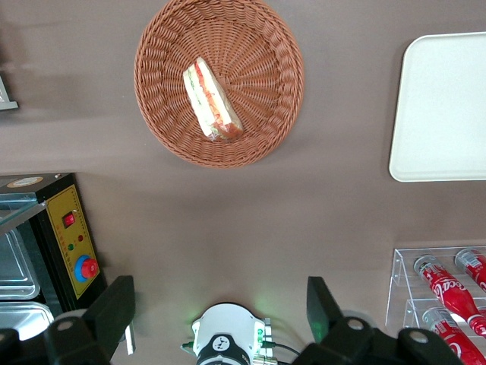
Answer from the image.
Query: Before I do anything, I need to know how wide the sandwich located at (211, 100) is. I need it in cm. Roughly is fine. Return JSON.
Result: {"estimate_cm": 6}
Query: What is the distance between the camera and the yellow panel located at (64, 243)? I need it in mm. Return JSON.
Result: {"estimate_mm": 591}
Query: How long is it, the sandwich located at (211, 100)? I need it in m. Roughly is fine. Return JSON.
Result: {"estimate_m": 0.15}
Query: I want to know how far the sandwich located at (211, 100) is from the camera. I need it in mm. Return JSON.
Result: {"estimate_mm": 480}
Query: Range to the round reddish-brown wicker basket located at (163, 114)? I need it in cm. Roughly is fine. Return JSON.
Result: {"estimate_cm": 56}
